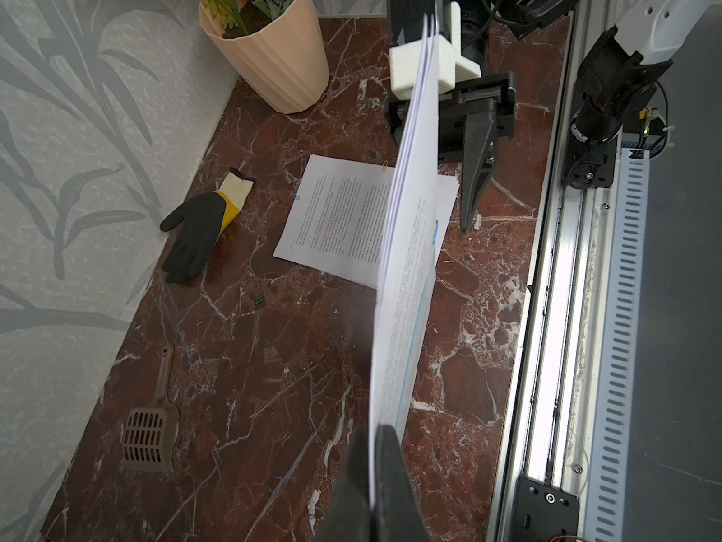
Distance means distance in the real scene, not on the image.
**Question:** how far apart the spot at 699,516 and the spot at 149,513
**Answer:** 77.3 centimeters

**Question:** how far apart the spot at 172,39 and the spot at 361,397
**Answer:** 74.5 centimeters

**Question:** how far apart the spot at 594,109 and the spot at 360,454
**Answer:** 55.7 centimeters

